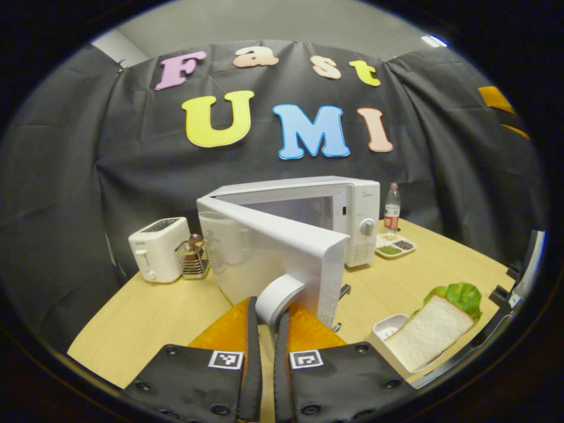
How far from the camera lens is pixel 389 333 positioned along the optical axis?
9.21 inches

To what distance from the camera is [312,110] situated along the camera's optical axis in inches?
31.91

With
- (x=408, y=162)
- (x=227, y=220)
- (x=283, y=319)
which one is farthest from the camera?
(x=408, y=162)

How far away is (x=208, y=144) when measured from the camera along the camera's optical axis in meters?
0.735

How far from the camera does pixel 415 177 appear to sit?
0.924 metres

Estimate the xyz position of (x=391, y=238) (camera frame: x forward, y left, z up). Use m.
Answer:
(0.639, -0.431, -0.117)

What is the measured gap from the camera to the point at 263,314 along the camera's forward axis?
4.42 inches

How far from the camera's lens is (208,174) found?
0.759 metres

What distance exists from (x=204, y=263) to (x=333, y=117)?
3.113ft

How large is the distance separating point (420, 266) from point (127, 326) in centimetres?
81.5

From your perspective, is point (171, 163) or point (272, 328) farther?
point (171, 163)

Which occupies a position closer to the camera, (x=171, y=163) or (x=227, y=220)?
(x=227, y=220)

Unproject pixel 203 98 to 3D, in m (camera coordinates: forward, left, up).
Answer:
(0.689, 0.357, 0.618)

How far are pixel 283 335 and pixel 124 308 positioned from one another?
1.650ft

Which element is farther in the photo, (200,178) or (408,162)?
(408,162)

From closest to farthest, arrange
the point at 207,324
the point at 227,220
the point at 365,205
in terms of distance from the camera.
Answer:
the point at 227,220 < the point at 207,324 < the point at 365,205

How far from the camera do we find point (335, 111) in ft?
2.725

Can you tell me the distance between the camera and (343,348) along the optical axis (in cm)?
6.7

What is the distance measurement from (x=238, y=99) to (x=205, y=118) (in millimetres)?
191

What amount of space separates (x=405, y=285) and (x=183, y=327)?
54.6 cm

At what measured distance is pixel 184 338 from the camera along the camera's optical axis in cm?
25.4

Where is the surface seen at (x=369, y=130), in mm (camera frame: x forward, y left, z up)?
(868, -495, 507)

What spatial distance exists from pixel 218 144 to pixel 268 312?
31.65 inches
